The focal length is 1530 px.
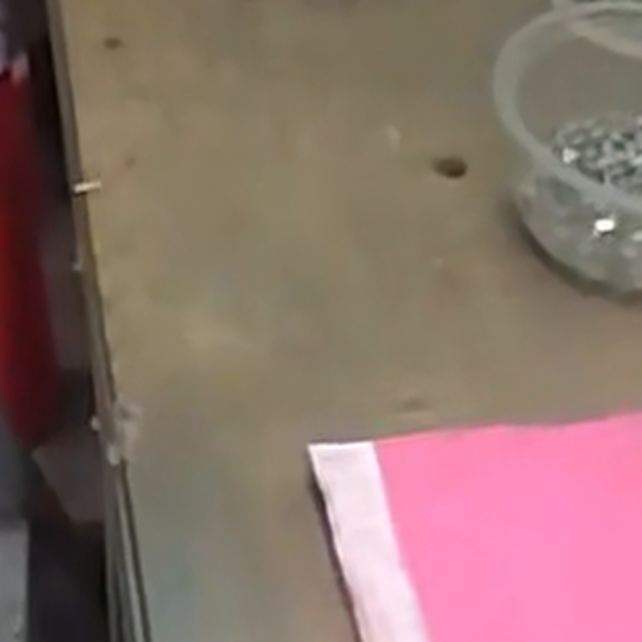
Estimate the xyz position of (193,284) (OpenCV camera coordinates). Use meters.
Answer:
(-0.044, -0.013, 0.528)

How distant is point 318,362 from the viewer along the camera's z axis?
513 mm

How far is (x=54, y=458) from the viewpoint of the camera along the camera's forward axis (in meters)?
1.28

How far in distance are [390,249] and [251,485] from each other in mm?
108

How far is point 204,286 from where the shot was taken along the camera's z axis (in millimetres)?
528

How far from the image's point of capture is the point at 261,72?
1.968 ft

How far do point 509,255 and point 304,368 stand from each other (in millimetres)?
90

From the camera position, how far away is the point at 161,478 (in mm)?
483

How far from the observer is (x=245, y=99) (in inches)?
23.20

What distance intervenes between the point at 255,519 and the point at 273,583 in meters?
0.02

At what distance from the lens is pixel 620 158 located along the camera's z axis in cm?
56.3

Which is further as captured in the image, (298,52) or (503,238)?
(298,52)

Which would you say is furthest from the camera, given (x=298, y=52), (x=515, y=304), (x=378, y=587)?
(x=298, y=52)

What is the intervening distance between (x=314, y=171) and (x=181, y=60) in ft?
0.26

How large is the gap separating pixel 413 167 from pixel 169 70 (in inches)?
4.11

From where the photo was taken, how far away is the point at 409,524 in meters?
0.46

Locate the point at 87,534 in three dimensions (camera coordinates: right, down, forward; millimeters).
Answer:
(-180, 164, 1194)

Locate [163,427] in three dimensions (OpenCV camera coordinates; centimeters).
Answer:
(-5.0, 3.4, 49.2)

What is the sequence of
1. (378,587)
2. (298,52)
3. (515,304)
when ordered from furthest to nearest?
(298,52)
(515,304)
(378,587)

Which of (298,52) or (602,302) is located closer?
(602,302)

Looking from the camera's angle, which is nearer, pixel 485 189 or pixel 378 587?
pixel 378 587

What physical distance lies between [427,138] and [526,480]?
170mm

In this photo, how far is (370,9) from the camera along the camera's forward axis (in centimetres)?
63.7
